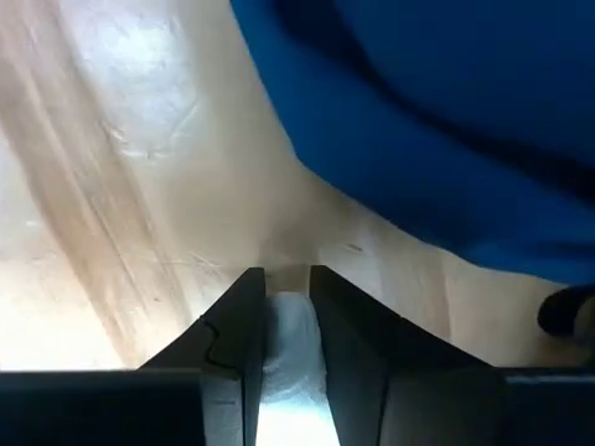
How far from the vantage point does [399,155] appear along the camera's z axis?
0.092 m

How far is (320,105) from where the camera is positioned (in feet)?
0.297

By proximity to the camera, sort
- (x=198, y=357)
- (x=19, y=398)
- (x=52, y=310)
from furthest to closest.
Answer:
1. (x=52, y=310)
2. (x=198, y=357)
3. (x=19, y=398)

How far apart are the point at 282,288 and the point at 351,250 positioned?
2.2 centimetres

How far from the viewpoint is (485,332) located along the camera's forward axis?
13.2 cm

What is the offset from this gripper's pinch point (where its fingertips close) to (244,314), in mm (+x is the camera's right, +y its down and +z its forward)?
(-9, -1, -33)

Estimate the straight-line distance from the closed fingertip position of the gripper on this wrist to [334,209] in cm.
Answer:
2.5

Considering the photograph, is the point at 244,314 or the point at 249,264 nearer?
the point at 244,314

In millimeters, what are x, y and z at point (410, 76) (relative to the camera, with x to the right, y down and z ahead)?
(24, -32, 90)

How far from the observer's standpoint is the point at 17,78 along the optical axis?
0.294ft

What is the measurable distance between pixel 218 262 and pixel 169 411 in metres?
0.079

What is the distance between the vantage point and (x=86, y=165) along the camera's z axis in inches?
3.89

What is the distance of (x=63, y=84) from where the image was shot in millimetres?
92

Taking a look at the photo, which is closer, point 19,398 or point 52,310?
point 19,398

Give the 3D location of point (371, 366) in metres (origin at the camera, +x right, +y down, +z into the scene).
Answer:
(0.012, 0.023, 0.066)

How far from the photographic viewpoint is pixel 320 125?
92 mm

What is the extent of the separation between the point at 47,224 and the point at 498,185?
0.360 ft

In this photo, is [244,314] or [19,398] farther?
[244,314]

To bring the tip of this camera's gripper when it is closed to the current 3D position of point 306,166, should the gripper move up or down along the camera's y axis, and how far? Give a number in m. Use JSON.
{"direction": "up", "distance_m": 0.033}

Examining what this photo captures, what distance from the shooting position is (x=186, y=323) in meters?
0.117

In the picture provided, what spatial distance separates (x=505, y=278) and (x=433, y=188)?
0.173ft

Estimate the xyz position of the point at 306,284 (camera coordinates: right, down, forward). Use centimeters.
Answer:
(0.2, 1.8, 11.8)

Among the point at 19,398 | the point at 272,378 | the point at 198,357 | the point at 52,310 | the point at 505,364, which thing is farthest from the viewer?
the point at 505,364

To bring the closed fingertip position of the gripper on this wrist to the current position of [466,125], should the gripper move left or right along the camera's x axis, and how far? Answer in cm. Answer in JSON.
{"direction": "right", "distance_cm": 3.8}

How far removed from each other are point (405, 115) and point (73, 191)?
0.084 metres

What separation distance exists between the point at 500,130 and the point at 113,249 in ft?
0.327

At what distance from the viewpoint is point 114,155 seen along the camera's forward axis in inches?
3.88
